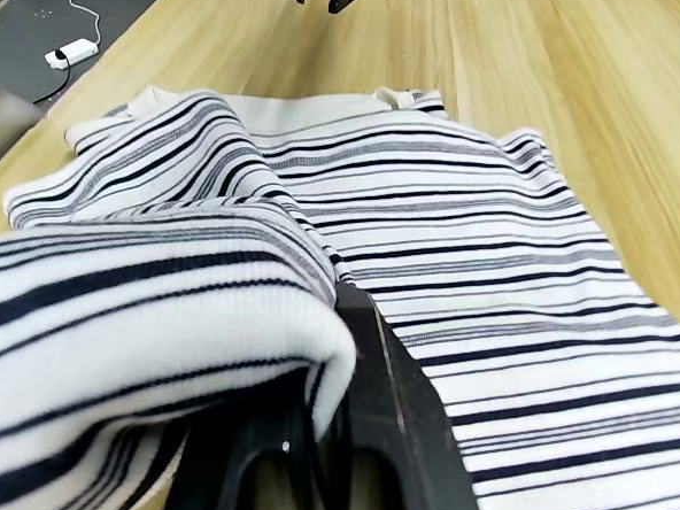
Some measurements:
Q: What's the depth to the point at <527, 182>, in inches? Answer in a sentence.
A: The z-distance from the camera to the point at <527, 182> is 7.7 inches.
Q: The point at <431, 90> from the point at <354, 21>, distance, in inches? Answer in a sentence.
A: As the crow flies, the point at <431, 90> to the point at <354, 21> is 4.4 inches.
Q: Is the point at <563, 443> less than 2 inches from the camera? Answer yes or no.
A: No
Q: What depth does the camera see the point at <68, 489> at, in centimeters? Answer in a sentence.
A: The point at <68, 489> has a depth from the camera of 5.0 centimeters.
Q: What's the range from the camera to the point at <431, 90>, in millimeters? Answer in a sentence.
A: The distance between the lens and the point at <431, 90> is 265 millimeters.
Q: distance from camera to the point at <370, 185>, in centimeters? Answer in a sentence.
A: The distance from the camera to the point at <370, 185> is 17.7 centimeters.
